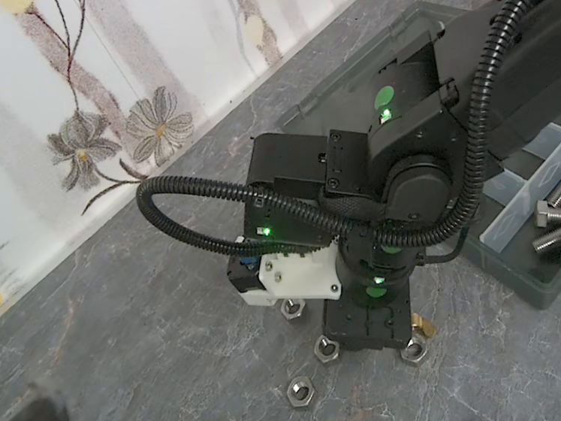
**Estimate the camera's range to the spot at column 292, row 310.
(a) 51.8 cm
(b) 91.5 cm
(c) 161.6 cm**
(a)

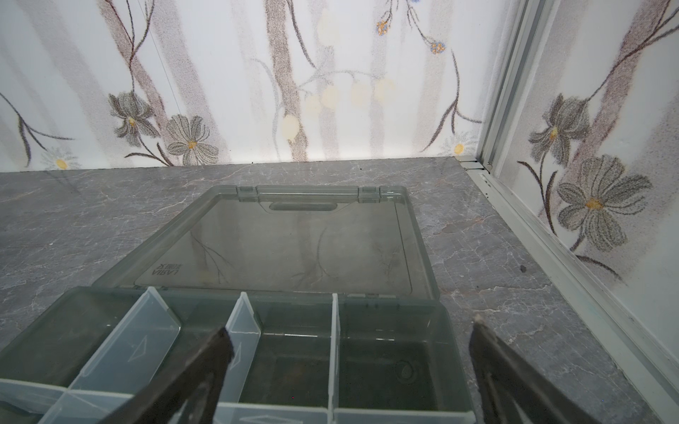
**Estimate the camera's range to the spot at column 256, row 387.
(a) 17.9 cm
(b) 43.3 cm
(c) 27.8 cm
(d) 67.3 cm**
(a)

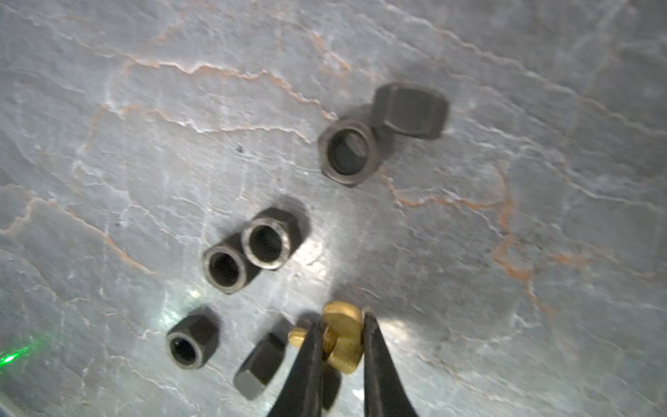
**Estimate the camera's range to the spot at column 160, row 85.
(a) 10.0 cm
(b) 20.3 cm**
(a)

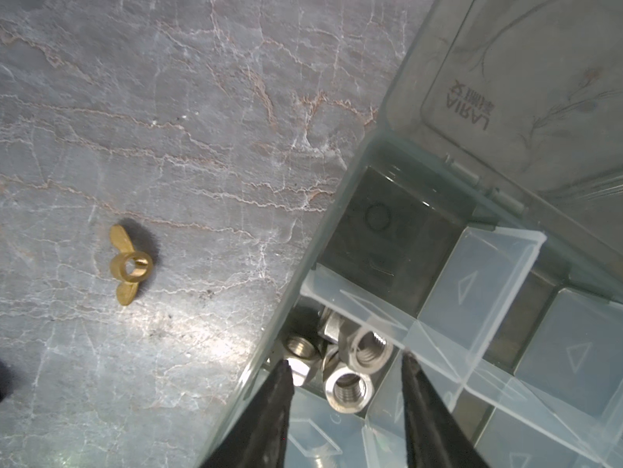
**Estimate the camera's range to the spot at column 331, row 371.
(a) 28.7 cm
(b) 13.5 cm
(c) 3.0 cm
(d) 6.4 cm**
(b)

